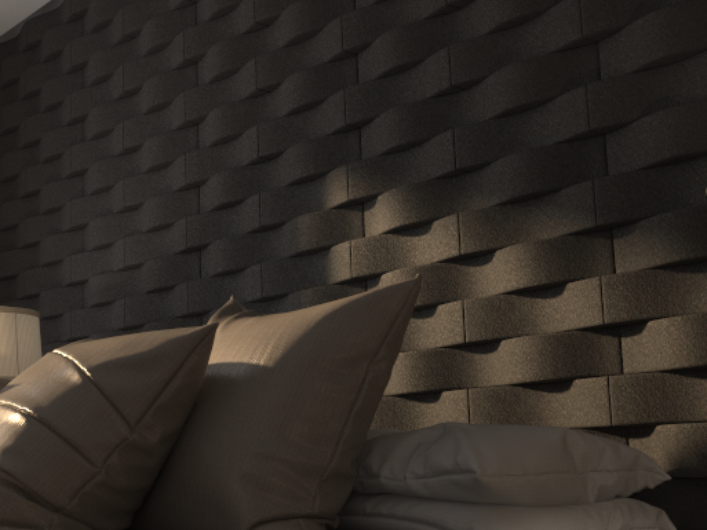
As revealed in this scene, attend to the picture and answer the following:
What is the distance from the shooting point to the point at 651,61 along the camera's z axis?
2.35 m

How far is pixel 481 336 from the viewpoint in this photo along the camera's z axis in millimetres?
2677

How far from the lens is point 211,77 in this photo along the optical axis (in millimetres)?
3655

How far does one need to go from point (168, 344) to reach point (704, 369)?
0.99 metres

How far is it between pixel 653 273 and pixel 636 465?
0.37m

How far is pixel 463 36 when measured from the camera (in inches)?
112

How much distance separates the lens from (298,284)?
129 inches

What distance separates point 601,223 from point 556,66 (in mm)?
378

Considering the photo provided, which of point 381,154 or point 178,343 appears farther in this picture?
point 381,154

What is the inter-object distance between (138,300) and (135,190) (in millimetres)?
366

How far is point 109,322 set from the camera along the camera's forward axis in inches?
163

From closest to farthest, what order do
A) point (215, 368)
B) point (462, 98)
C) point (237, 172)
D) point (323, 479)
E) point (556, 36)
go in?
point (323, 479) → point (215, 368) → point (556, 36) → point (462, 98) → point (237, 172)

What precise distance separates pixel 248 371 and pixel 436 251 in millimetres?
754

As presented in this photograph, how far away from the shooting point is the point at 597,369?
8.04 ft

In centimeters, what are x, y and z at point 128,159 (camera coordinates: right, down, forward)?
(-76, -36, 411)

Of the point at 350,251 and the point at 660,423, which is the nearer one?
the point at 660,423

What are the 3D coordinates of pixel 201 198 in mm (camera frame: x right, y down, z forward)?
(-465, -204, 3730)

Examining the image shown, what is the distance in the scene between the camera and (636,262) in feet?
7.82

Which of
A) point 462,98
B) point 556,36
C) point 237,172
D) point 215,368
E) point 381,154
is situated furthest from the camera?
point 237,172

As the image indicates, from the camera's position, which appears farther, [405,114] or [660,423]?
[405,114]

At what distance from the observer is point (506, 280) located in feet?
8.64

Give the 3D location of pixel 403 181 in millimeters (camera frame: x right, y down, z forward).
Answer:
(122, -207, 2969)

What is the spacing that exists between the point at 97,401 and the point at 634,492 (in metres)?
0.99
